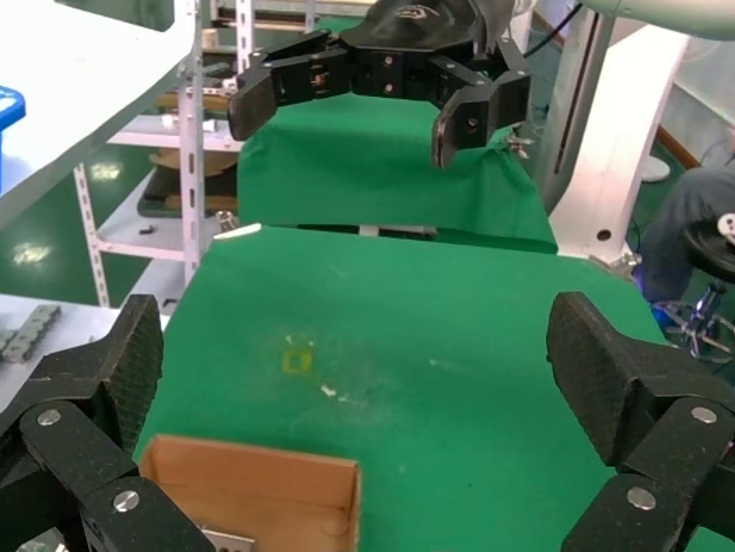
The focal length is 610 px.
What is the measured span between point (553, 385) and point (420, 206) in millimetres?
798

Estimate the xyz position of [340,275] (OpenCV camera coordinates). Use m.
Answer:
(-0.038, -0.001, 0.829)

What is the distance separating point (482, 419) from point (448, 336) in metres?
0.13

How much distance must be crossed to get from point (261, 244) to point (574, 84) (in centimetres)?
132.8

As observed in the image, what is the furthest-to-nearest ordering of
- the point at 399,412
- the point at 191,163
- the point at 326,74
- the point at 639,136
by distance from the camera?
the point at 639,136
the point at 191,163
the point at 399,412
the point at 326,74

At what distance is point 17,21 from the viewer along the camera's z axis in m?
0.63

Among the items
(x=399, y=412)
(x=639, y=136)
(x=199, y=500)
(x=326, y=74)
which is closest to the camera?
(x=326, y=74)

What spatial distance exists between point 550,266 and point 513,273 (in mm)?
65

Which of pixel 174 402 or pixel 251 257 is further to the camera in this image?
pixel 251 257

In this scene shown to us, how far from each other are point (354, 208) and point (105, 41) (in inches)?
33.61

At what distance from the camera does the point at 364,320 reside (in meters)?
0.75

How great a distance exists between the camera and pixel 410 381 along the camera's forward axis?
672 mm

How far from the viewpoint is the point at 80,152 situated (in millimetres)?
435

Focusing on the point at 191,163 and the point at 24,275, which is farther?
the point at 24,275

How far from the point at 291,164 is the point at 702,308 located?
139.2cm

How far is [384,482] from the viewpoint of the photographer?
1.835 ft

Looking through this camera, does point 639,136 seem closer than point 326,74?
No

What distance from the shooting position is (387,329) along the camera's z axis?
2.442 ft

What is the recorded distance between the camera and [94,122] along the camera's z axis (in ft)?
1.54

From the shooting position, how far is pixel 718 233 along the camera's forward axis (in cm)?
191.1

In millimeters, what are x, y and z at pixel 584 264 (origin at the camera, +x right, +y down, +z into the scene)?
(312, -17, 914)

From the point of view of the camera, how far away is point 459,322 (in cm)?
76.9

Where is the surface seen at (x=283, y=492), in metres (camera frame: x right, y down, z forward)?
(-0.074, 0.188, 0.525)
